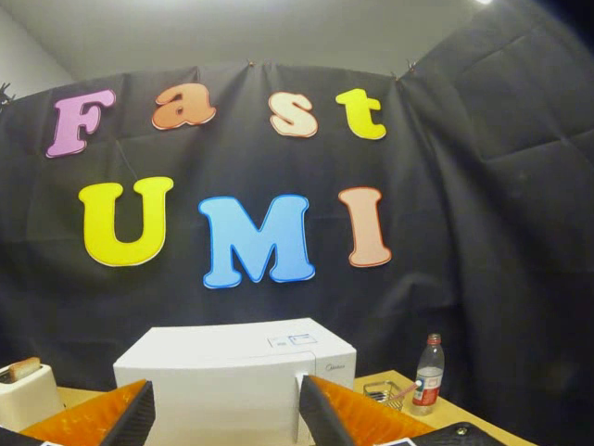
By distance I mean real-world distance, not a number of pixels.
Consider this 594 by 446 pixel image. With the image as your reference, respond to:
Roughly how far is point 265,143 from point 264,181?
0.163 m

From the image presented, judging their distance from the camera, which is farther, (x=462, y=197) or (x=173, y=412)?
(x=462, y=197)

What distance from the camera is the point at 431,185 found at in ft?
3.447

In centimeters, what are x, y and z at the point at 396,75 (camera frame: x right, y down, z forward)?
(52.9, -83.4, 127.3)

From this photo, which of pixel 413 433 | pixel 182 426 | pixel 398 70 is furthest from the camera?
pixel 398 70

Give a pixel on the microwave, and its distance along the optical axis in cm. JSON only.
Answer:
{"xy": [229, 390], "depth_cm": 39.1}

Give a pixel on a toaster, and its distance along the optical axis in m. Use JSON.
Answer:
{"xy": [16, 395], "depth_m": 0.287}

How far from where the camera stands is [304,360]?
1.388 feet

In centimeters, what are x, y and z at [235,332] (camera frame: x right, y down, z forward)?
(-12.2, 26.1, 58.4)

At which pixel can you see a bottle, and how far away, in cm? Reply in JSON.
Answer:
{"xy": [428, 374], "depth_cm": 51.6}

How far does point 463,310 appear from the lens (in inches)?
33.18

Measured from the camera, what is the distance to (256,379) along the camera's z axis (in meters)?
0.402

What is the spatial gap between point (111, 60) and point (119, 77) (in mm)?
1586

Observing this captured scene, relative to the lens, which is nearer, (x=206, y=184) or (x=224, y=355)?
(x=224, y=355)

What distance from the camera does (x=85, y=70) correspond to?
1910mm

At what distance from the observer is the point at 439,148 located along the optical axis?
3.384ft

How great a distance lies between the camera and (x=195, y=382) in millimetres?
382

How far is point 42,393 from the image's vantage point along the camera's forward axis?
37.3cm

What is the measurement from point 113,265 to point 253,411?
0.648 metres

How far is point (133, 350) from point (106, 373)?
0.411m
